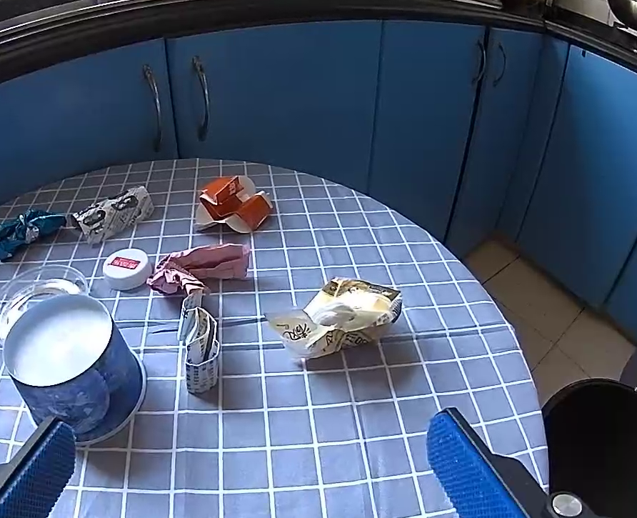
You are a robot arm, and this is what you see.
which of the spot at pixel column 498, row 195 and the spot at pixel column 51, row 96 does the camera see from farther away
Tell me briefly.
The spot at pixel column 498, row 195, it's more distant.
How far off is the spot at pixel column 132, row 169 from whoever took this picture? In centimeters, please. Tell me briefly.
Around 46.7 centimetres.
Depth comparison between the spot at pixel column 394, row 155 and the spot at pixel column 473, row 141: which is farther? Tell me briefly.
I think the spot at pixel column 473, row 141.
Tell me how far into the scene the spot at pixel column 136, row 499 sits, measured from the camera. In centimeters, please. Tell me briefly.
The camera is 19.4 centimetres from the spot at pixel column 136, row 499.
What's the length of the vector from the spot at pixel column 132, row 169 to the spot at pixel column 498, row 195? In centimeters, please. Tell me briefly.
About 116.1 centimetres.
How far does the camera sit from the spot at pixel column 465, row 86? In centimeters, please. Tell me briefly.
It's roughly 89.5 centimetres from the lens.
